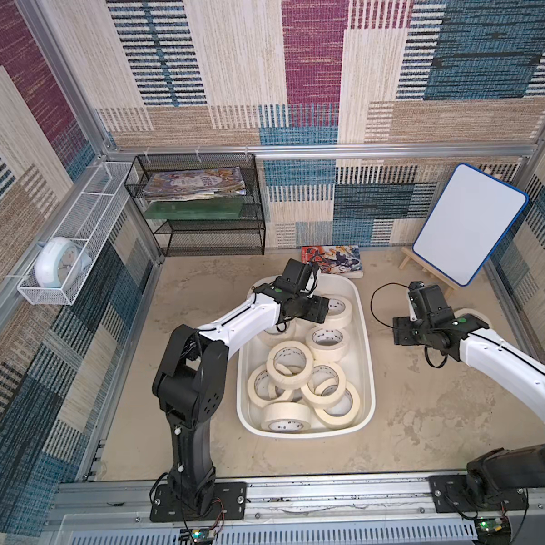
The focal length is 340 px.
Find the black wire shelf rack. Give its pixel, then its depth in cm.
(208, 200), 82.8 cm
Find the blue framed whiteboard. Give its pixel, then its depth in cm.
(473, 209), 87.7 cm
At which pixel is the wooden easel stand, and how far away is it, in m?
(409, 255), 1.116 m
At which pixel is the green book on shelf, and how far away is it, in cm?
(220, 207), 104.1 cm
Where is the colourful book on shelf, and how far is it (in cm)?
(219, 181), 87.8 cm
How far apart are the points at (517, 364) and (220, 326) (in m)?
0.461
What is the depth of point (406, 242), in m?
1.277
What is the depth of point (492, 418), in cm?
86.2
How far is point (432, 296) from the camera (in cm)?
68.5
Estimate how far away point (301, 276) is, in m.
0.767
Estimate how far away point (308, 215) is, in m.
1.170
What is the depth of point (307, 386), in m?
0.839
